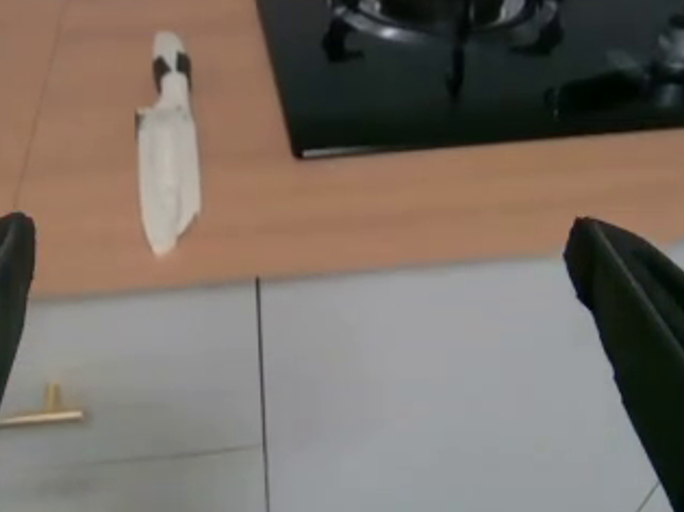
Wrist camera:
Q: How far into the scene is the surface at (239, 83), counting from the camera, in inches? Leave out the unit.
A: 21.8
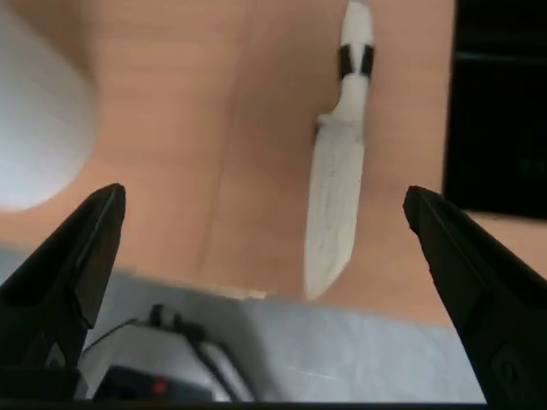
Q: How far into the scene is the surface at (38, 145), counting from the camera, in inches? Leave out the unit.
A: 12.1
